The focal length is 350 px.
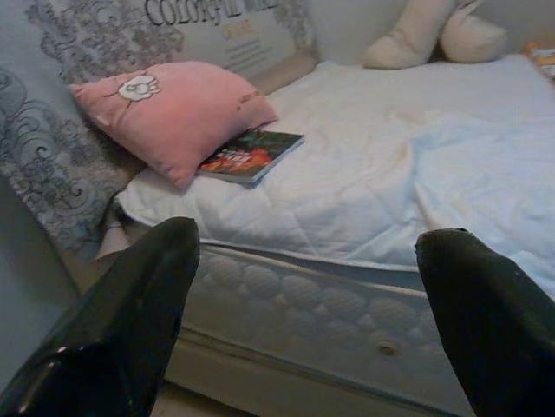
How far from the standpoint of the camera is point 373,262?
0.48 m

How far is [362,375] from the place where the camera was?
0.57 metres

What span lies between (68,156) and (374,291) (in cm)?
55.6

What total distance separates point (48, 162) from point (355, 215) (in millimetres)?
513

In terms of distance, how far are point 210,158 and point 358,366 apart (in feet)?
1.50

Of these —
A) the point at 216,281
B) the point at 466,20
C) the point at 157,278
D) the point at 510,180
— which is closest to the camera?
the point at 157,278

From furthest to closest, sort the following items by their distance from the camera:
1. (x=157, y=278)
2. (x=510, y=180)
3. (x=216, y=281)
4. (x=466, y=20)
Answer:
1. (x=466, y=20)
2. (x=216, y=281)
3. (x=510, y=180)
4. (x=157, y=278)

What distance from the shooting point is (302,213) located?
1.793 ft

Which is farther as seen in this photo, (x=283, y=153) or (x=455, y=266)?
(x=283, y=153)

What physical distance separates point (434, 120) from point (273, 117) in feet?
1.23

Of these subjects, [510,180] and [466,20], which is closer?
[510,180]

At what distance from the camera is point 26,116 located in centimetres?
57.3

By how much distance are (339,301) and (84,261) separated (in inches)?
18.70

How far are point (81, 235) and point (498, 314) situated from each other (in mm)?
702

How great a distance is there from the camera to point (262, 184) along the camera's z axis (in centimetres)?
60.7

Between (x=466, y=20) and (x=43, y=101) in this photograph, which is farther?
(x=466, y=20)

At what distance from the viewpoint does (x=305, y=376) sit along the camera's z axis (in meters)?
0.64

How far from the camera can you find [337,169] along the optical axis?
60.2 cm

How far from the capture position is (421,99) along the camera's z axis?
90.3 cm

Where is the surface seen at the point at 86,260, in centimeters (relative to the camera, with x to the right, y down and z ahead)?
(-36.3, 9.4, 65.9)

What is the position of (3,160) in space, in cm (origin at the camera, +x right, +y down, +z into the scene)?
(-45.2, -8.1, 57.2)

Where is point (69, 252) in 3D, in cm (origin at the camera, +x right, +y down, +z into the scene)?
(-38.3, 7.7, 63.9)

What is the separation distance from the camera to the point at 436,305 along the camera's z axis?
9.2cm
